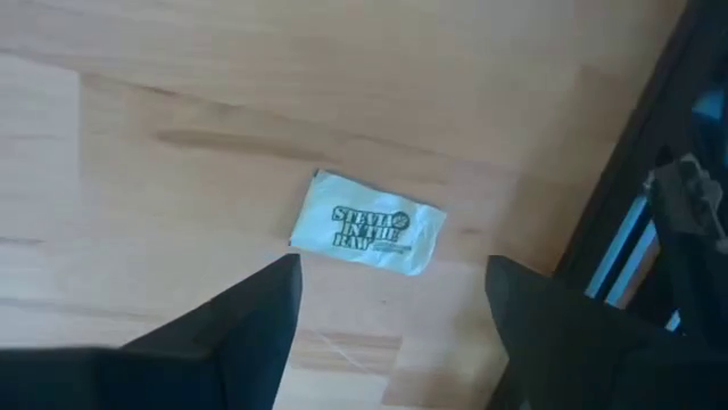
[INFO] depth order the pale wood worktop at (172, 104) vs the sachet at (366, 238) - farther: sachet
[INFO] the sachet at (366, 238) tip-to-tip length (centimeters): 5.8
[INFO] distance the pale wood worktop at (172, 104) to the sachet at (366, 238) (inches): 3.3
